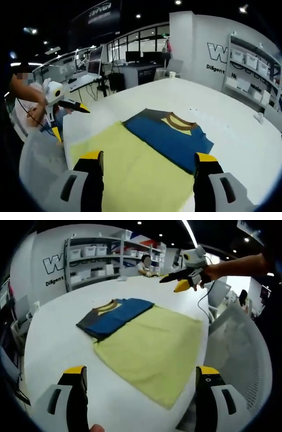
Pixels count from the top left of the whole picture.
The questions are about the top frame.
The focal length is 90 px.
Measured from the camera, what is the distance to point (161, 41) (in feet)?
9.415

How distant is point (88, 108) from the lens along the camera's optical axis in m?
0.479

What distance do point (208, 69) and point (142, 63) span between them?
6.126 ft

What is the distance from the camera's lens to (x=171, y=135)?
0.307 meters

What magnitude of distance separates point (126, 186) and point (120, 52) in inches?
235.09

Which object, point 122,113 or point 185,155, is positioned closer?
point 185,155

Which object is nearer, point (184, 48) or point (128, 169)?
point (128, 169)

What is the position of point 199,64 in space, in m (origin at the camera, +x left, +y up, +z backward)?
(-1.435, 1.223, -1.982)

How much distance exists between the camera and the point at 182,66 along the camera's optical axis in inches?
75.44

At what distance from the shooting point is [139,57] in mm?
2675

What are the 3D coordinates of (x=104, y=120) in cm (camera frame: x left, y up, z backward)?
(18.8, -4.7, -38.7)

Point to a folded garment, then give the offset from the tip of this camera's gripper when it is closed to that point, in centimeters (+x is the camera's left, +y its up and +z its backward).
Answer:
[169,134], offset (-7.1, -3.0, -18.4)

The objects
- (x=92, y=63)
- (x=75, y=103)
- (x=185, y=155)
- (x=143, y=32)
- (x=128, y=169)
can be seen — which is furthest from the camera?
(x=143, y=32)

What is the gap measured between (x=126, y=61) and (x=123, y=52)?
2.832m

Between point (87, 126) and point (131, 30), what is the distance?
4.946m

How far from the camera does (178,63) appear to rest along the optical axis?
1970mm

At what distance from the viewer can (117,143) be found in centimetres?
28.5

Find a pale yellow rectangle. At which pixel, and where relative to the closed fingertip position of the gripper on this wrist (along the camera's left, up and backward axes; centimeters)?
(132,172), offset (4.8, -10.9, -7.8)

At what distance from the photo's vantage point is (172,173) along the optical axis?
0.654 ft

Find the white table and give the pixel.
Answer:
(229, 145)
